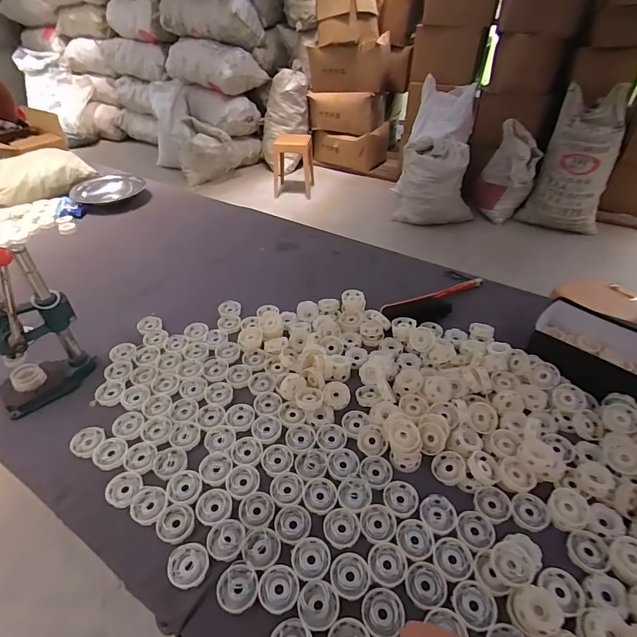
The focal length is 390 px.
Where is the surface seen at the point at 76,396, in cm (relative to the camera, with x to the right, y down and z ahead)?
(-53.0, 17.2, 85.9)

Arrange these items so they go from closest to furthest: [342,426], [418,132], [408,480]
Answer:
[408,480]
[342,426]
[418,132]

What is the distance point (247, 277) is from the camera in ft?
4.05

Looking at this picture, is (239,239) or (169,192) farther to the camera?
(169,192)

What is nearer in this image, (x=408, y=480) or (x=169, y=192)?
(x=408, y=480)

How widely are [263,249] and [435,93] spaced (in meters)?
1.29

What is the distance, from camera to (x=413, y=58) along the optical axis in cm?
202.6

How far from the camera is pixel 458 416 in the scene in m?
0.71

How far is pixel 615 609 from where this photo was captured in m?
0.55

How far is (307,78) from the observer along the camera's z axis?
2.32 metres

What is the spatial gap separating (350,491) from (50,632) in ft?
3.41

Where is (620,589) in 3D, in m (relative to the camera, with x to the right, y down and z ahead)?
(0.436, 0.392, 0.566)

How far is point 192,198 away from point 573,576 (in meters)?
1.51

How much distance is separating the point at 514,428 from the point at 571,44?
72.55 inches

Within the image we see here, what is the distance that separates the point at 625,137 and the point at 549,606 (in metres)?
1.59

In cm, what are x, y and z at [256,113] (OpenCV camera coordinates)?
(-39.5, -130.7, 250.1)

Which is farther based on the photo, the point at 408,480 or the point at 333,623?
the point at 408,480

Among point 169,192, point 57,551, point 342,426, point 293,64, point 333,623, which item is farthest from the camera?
point 293,64

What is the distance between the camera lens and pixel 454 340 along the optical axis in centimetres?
85.1

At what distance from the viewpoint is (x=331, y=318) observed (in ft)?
3.18

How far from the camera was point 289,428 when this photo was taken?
0.78 m

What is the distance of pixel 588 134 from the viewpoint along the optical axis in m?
1.51

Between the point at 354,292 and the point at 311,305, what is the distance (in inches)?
4.52
